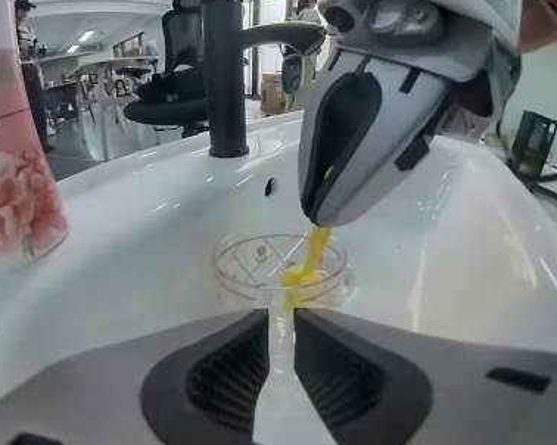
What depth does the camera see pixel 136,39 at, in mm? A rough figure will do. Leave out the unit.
3417
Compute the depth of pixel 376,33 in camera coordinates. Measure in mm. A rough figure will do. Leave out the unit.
79
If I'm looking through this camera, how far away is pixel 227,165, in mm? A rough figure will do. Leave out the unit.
209
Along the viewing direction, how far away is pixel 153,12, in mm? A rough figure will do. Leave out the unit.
3166
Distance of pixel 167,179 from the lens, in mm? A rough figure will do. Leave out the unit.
177
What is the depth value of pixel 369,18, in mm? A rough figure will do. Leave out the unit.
76
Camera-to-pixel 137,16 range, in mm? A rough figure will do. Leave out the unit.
3079
